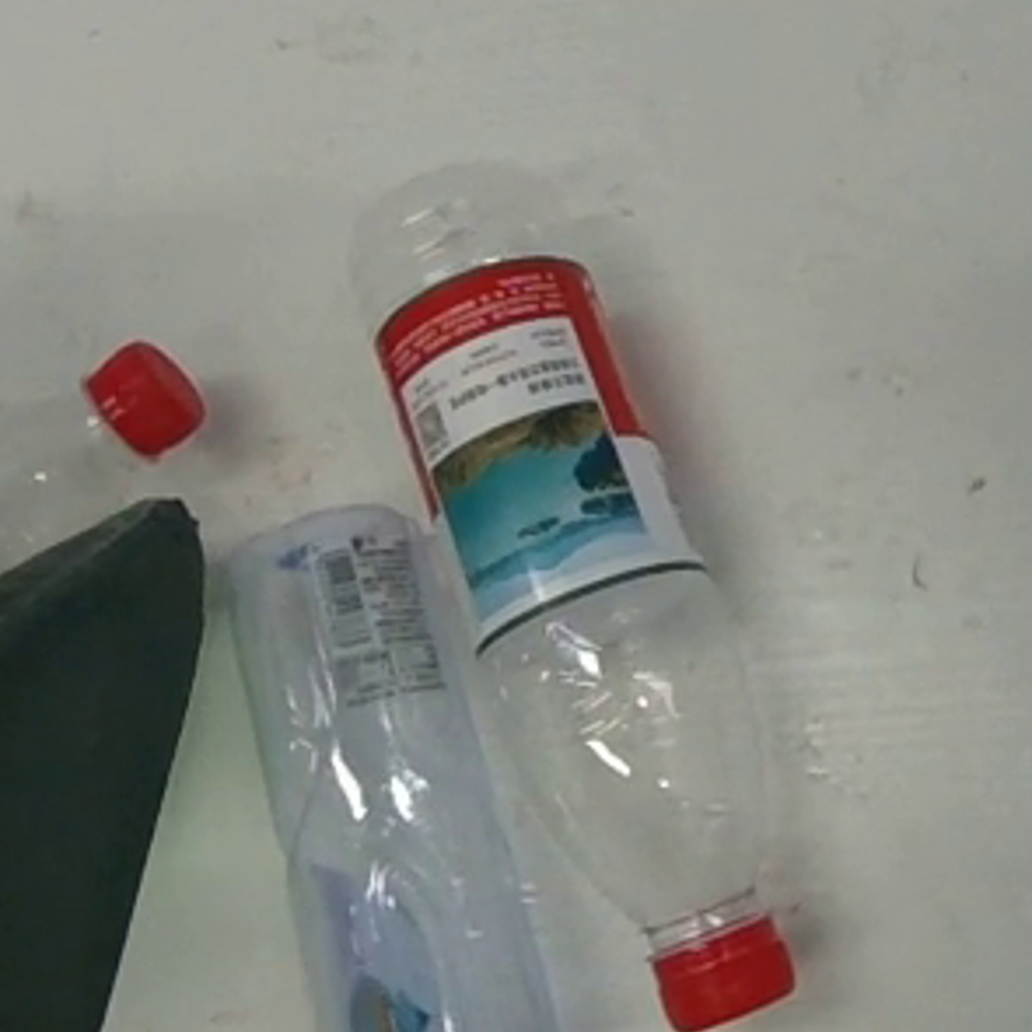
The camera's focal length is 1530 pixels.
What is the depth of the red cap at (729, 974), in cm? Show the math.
Real span: about 3.1 cm
Opposite edges: (664, 1000), (788, 952)
Span in the image = sqrt((788 - 664)^2 + (1000 - 952)^2) = 133 px
Distance from the camera = focal length * real span / span in the image = 1530 * 3.1 / 133 = 35.7 cm
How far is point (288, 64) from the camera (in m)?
0.501
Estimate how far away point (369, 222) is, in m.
0.416
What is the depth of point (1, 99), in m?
0.525
